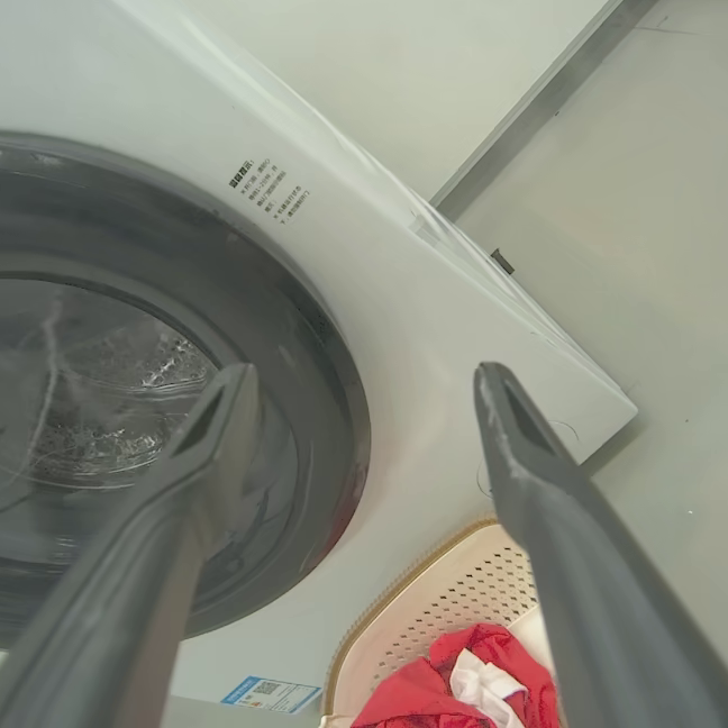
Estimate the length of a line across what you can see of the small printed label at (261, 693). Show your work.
True size ~ 10.1 cm
Opposite edges: (235, 689), (310, 701)
Apparent size = sqrt((310 - 235)**2 + (701 - 689)**2) = 76 px
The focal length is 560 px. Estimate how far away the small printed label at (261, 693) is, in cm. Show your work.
Depth = focal length * true size / apparent size = 560 * 10.1 / 76 = 74.4 cm
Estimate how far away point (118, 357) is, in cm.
46.9
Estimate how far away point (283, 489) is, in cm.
48.2
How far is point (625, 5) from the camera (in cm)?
95.3
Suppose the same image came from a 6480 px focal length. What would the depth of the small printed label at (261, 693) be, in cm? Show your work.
Depth = focal length * true size / apparent size = 6480 * 10.1 / 76 = 861.2 cm
